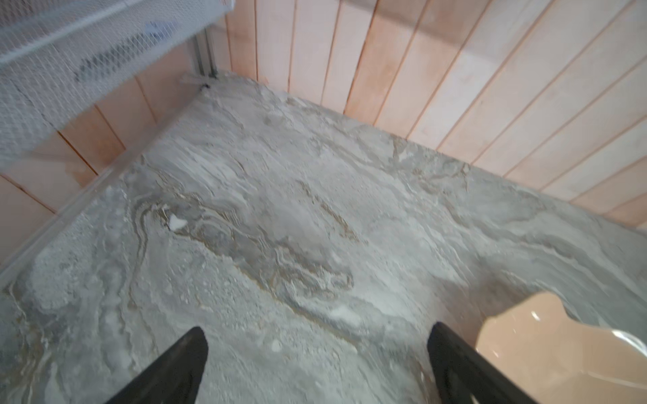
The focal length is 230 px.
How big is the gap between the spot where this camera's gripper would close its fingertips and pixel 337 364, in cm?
17.4

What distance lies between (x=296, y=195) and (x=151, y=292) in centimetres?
19.6

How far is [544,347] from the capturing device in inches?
10.01

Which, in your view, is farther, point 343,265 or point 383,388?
point 343,265

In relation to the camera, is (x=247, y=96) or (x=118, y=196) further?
(x=247, y=96)

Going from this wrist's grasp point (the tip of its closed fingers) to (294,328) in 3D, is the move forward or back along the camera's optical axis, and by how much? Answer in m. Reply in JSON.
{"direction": "forward", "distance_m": 0.150}

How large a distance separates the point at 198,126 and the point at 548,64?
0.52 meters

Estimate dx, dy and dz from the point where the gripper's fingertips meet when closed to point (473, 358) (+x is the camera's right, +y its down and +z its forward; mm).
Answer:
(51, -6, -22)

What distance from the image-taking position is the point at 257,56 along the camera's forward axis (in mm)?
425

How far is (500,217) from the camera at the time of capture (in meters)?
0.38

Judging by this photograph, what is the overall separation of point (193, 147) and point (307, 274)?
244mm

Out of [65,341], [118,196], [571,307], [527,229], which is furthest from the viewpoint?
[527,229]

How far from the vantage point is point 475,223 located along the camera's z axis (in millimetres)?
362

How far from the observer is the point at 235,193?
1.028 feet

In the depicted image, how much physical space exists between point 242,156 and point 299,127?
116 mm

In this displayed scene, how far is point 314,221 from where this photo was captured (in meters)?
0.31

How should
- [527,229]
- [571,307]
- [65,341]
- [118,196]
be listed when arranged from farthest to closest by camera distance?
[527,229], [571,307], [118,196], [65,341]

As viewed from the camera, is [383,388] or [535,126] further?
[535,126]

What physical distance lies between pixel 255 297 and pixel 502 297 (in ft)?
1.06

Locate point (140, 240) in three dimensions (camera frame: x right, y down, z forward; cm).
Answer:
(-20.3, 3.4, 26.2)

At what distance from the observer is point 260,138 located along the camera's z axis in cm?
37.2

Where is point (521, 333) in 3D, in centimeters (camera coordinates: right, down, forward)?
(22.6, 12.9, 25.0)

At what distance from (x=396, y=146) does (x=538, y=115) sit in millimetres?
224

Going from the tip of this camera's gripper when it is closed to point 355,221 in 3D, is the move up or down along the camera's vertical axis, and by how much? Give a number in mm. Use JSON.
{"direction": "up", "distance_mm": 33}

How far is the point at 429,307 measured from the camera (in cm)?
28.1

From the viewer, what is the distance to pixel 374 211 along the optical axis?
1.111 ft

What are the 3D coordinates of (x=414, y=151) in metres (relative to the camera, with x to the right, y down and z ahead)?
(0.181, -0.099, 0.421)
